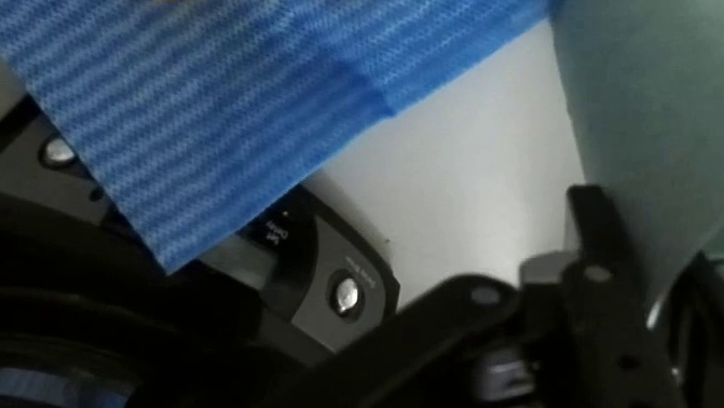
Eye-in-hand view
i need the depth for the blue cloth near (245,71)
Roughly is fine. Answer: Its depth is about 25 cm.
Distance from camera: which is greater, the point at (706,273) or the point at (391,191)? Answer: The point at (391,191) is further.
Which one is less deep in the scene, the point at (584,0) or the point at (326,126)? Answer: Going with the point at (584,0).
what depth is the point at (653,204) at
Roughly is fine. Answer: The point at (653,204) sits about 14 cm away.
